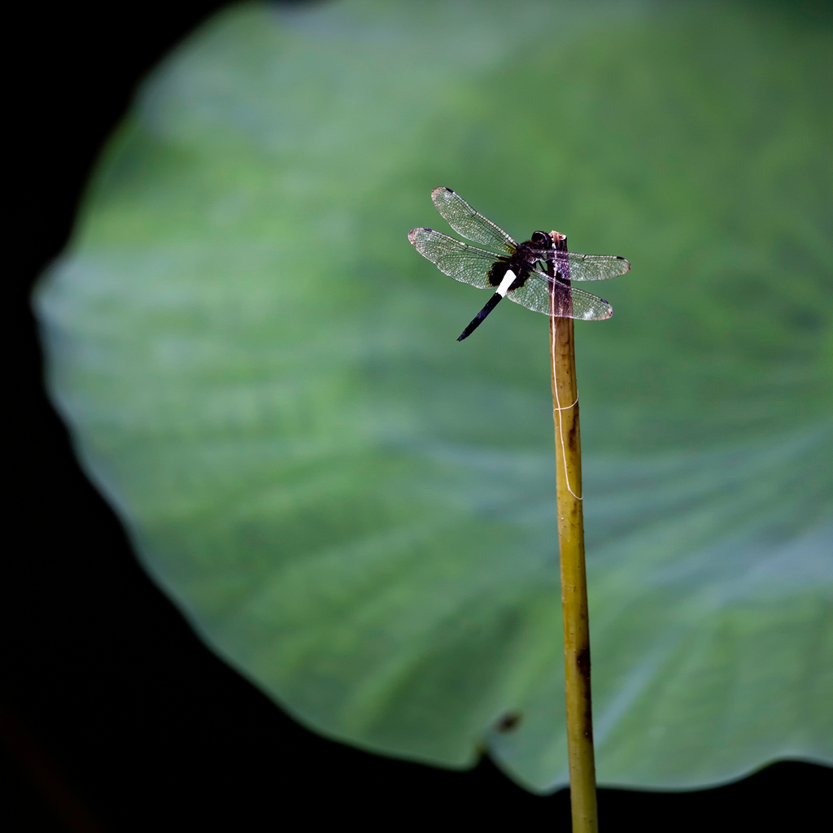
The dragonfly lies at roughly 15.5 in from the camera.
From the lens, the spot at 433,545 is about 21.0 in away.
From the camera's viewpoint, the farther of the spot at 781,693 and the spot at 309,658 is the spot at 309,658.
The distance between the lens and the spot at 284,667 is 20.8 in.
